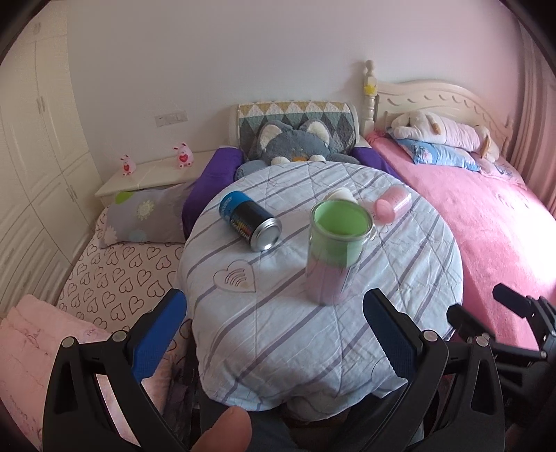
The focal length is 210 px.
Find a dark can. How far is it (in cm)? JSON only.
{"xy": [250, 222], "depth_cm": 33.2}
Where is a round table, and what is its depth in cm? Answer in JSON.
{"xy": [313, 334], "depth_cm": 24.5}
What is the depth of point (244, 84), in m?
1.093
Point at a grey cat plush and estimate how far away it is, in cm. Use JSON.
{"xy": [292, 146], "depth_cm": 99.9}
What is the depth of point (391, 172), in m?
0.833
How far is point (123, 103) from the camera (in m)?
1.095
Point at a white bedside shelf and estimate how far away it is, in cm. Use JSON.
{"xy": [153, 177], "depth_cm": 119.9}
